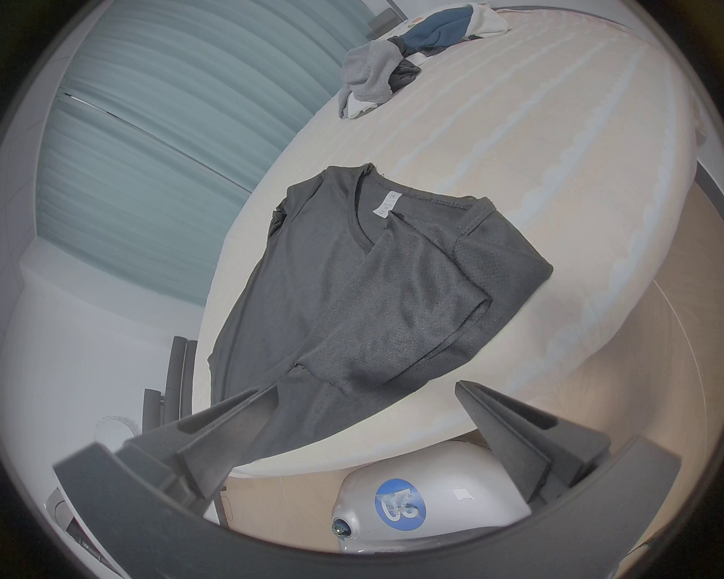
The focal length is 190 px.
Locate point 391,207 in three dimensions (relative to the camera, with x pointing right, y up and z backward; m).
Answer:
(0.030, 0.082, -0.188)

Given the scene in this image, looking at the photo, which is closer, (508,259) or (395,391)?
(508,259)

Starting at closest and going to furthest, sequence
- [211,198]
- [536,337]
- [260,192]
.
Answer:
[536,337] → [260,192] → [211,198]

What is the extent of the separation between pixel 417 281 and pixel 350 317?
6.3 cm

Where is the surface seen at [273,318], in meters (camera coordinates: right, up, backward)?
(-0.127, -0.042, -0.266)

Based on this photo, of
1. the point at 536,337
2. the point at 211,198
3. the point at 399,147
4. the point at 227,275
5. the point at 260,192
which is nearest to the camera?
the point at 536,337

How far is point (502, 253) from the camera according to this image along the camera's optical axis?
0.096m

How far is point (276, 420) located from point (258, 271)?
279 mm

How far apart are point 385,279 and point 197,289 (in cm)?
259.0

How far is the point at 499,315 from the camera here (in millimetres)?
93

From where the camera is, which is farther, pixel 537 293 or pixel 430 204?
pixel 430 204

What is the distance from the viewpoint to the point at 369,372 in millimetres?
133

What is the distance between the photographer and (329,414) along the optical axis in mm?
146

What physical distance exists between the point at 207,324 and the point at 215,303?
10.5 cm

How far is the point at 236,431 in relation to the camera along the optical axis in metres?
0.057

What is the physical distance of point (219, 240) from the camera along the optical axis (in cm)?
157.3

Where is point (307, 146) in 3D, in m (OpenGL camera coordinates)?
(-0.192, 0.507, -0.582)

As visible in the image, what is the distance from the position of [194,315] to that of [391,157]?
277.0 cm

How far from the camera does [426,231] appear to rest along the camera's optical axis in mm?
139

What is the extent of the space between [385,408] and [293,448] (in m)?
0.130

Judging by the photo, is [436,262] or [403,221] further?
[403,221]

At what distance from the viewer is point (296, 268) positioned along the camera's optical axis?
0.268 meters

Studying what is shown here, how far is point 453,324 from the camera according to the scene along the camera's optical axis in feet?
0.350
